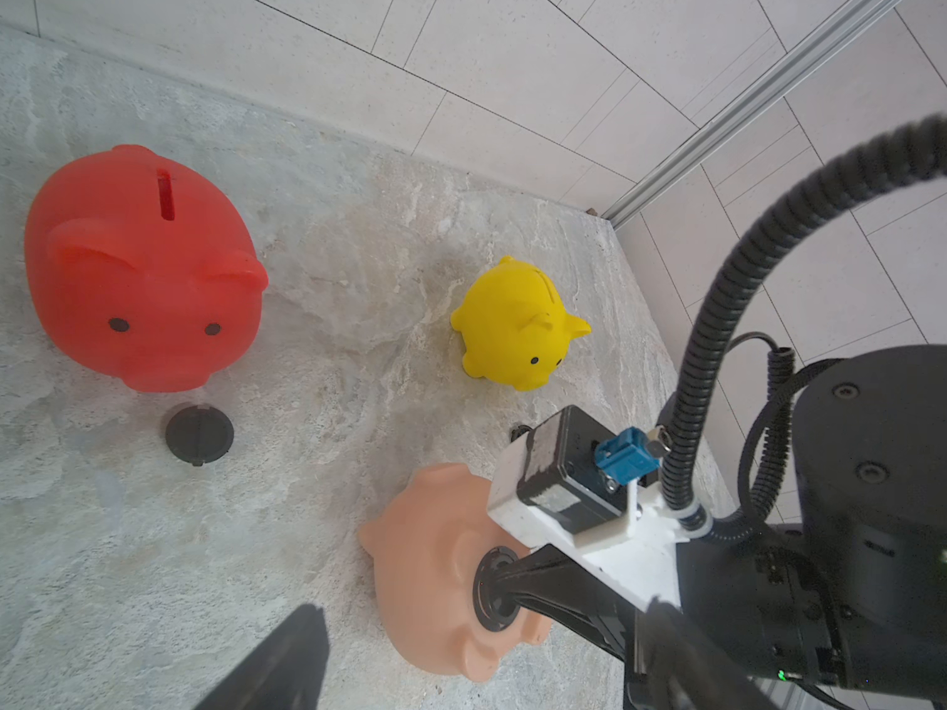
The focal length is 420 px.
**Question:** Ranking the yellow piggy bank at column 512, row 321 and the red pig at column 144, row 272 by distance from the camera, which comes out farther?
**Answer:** The yellow piggy bank

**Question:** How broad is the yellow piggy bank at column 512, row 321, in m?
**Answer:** 0.107 m

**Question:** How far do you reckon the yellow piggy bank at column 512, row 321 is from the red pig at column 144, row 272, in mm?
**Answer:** 254 mm

